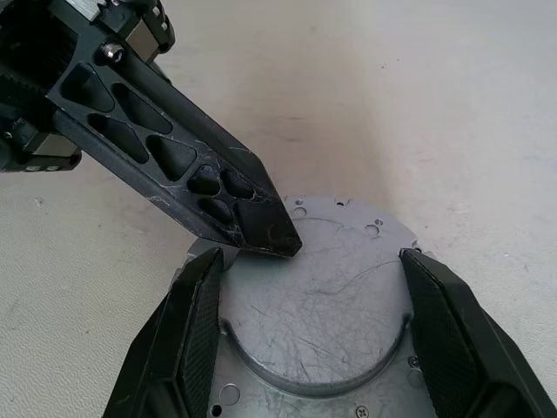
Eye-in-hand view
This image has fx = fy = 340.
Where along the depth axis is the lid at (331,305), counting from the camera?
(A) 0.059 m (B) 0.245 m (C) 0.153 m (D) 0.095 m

(D) 0.095 m

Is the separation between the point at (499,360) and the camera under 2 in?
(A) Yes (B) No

(B) No

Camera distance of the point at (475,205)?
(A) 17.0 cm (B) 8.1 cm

(A) 17.0 cm

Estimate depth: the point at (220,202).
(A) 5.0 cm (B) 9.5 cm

(B) 9.5 cm

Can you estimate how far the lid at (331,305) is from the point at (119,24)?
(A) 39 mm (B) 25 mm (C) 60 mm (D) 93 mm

(D) 93 mm

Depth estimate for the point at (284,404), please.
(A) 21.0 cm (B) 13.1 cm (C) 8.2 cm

(C) 8.2 cm

